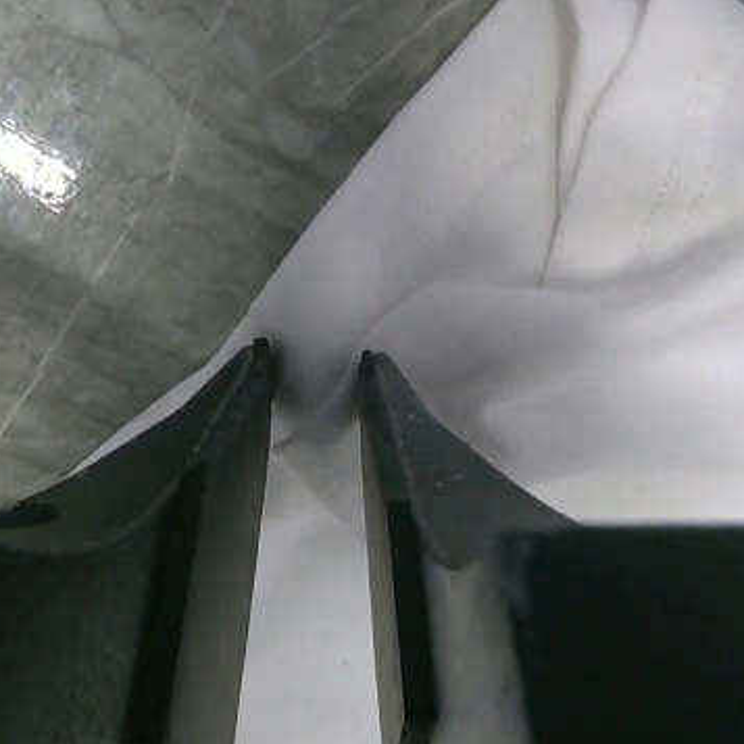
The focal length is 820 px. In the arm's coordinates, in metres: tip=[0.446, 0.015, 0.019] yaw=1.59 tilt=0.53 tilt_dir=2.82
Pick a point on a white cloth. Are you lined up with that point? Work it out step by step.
White cloth: at (663, 244)
Where the gripper would land: (310, 352)
Gap right in the picture ~ 0.067 m
Gap up in the picture ~ 0.020 m
Picture right, in the arm's axes = (cos(yaw), sin(yaw)) = (cos(1.59), sin(1.59)) = (-0.019, 1.000)
Picture up, in the arm's axes = (-sin(yaw), cos(yaw)) = (-1.000, -0.019)
Move = gap right * picture right + gap up * picture up = 0.067 * (-0.019, 1.000) + 0.020 * (-1.000, -0.019) = (-0.021, 0.067) m
New position = tip + move = (0.446, 0.015) + (-0.021, 0.067) = (0.425, 0.082) m
Length of the move = sqrt((-0.021)**2 + 0.067**2) = 0.070 m
Lined up (within 0.02 m)? 0.070 >= 0.02, so no
